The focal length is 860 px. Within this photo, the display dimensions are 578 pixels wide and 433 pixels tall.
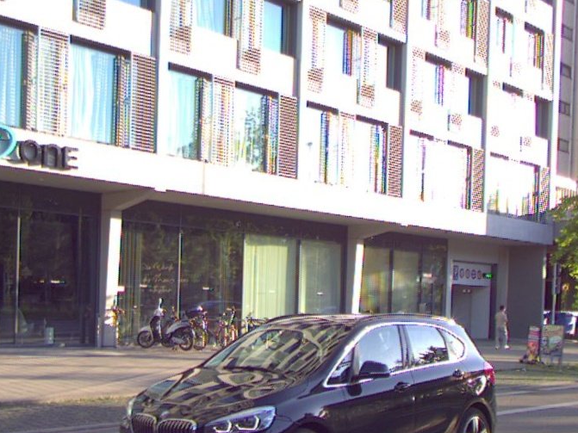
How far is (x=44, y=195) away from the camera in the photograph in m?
22.1

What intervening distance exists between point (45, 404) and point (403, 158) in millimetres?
20660

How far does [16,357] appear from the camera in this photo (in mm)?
18077

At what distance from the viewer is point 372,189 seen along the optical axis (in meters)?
29.5

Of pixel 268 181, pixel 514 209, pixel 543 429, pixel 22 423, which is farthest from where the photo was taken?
pixel 514 209

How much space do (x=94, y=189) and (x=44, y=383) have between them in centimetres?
985

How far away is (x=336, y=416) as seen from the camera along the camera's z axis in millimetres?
7178

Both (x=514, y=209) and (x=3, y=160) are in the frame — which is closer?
(x=3, y=160)

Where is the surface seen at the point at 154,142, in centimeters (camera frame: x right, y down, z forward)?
(-352, -186, 2227)

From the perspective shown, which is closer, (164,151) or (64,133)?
(64,133)

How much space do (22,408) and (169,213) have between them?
13941 mm

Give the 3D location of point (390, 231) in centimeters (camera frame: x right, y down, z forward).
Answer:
(381, 61, 3445)

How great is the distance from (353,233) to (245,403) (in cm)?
2575

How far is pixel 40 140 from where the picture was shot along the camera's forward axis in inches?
762

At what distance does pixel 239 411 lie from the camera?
667 centimetres

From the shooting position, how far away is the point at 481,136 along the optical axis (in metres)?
35.4

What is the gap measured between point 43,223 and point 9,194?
4049 cm

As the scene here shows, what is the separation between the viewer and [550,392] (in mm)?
18318

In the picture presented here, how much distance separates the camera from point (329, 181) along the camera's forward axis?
2780 cm

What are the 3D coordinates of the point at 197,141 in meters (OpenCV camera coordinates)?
(-2.61, -2.04, 24.36)

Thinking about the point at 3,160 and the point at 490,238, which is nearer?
the point at 3,160

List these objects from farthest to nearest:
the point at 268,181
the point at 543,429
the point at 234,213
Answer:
the point at 234,213 → the point at 268,181 → the point at 543,429

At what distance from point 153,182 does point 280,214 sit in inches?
317
